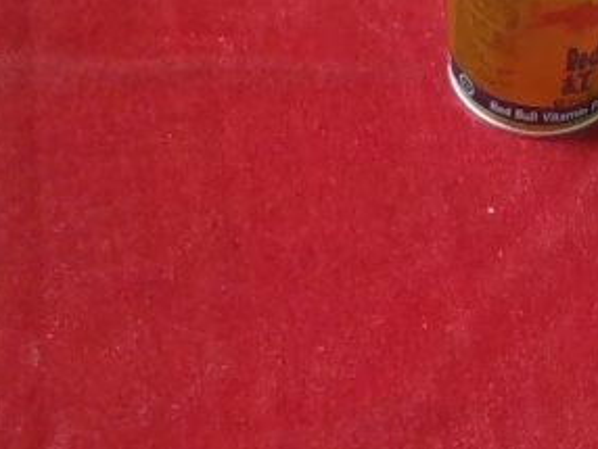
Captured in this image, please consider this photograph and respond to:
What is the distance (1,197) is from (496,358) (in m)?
0.175

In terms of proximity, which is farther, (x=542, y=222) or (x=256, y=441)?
(x=542, y=222)

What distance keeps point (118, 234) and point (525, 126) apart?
14.3 cm

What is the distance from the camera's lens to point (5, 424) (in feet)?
1.293

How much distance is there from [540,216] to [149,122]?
14.1 cm

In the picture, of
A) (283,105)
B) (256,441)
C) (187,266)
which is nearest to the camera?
(256,441)

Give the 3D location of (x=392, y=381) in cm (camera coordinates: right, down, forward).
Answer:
(2.9, 4.9, 39.3)

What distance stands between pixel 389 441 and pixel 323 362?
0.034 metres

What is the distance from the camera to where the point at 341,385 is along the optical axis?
0.393 meters

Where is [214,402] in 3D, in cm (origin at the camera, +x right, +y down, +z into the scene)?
(-2.6, 5.4, 39.3)

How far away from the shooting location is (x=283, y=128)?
17.65 inches

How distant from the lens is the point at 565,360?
39.3 cm

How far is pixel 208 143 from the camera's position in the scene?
0.447 m

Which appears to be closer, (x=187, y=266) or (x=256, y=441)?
(x=256, y=441)

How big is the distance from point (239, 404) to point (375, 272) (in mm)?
62

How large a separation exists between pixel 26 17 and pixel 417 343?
0.196 metres

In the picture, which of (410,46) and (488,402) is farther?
(410,46)

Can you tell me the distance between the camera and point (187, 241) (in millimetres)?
425

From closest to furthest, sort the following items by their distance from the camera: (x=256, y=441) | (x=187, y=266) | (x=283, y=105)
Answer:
(x=256, y=441), (x=187, y=266), (x=283, y=105)

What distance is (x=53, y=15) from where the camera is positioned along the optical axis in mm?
482

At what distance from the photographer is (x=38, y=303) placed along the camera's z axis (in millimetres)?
416

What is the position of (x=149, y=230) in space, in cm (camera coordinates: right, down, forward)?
(-4.9, 0.2, 42.9)

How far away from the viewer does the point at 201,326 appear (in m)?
0.408
